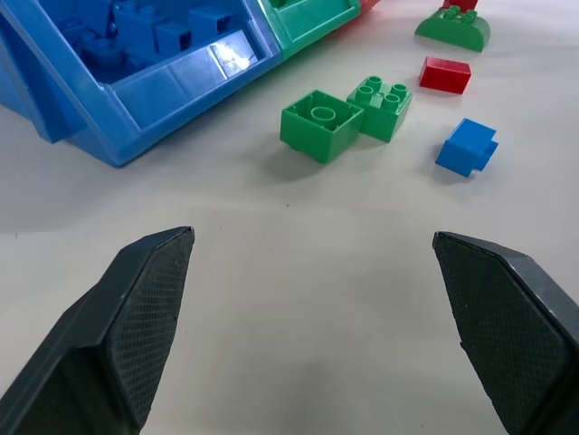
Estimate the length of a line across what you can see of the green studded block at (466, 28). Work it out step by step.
Real size: about 5.4 cm
Opposite edges: (429, 18), (489, 34)
Apparent size = sqrt((489 - 429)^2 + (34 - 18)^2) = 62 px
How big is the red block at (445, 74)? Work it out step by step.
Real size: about 3.3 cm
Opposite edges: (422, 70), (469, 80)
Apparent size = sqrt((469 - 422)^2 + (80 - 70)^2) = 48 px
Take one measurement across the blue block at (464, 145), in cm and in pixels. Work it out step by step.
Real size: about 2.3 cm
Opposite edges: (449, 138), (489, 158)
Apparent size = sqrt((489 - 449)^2 + (158 - 138)^2) = 45 px
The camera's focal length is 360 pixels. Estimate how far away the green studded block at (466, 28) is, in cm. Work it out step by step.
Depth = focal length * real size / apparent size = 360 * 5.4 / 62 = 31.4 cm
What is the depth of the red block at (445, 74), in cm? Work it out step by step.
Depth = focal length * real size / apparent size = 360 * 3.3 / 48 = 24.8 cm
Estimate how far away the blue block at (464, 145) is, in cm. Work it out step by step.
Depth = focal length * real size / apparent size = 360 * 2.3 / 45 = 18.4 cm
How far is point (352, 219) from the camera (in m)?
0.165
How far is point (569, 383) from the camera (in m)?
0.057
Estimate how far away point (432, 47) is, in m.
0.309
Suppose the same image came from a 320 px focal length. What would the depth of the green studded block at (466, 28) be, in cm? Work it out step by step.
Depth = focal length * real size / apparent size = 320 * 5.4 / 62 = 27.9 cm
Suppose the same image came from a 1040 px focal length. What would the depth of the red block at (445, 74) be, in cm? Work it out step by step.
Depth = focal length * real size / apparent size = 1040 * 3.3 / 48 = 71.5 cm
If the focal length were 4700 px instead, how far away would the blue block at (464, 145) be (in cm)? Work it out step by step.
Depth = focal length * real size / apparent size = 4700 * 2.3 / 45 = 240.2 cm
